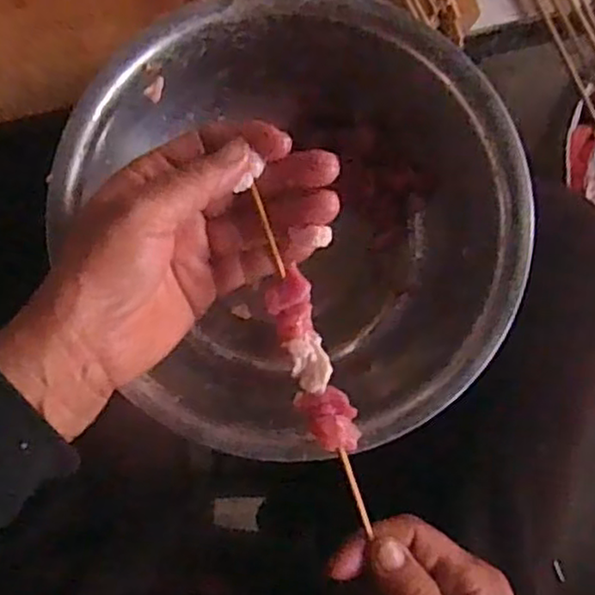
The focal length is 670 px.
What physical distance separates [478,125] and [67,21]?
23.1 centimetres

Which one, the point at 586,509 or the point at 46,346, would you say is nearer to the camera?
the point at 46,346

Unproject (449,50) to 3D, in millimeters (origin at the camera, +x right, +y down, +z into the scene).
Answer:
(72, -120, 336)

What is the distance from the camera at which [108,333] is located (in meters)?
0.268

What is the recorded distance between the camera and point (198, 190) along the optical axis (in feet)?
0.894

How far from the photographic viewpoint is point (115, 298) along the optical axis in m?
0.266

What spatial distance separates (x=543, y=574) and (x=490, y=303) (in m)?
0.602

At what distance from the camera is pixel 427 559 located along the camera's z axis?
30.3 cm

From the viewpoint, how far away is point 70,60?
0.374m

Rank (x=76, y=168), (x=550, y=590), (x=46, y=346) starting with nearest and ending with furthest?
(x=46, y=346), (x=76, y=168), (x=550, y=590)

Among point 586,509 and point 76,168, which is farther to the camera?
point 586,509

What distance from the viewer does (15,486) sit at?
0.275m

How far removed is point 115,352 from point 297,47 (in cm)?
21.2

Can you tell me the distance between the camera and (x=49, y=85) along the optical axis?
372 mm

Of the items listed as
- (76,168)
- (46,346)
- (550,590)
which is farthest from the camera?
(550,590)

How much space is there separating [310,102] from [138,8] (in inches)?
4.39

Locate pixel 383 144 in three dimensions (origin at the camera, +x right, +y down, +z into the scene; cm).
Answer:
(4.8, -8.8, 39.5)

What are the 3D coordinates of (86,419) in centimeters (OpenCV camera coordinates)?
(-9.1, 5.2, 28.1)

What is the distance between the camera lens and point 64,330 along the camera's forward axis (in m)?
0.258

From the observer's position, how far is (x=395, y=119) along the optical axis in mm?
390

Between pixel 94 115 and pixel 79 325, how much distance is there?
12.1 centimetres

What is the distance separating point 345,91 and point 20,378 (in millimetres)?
244
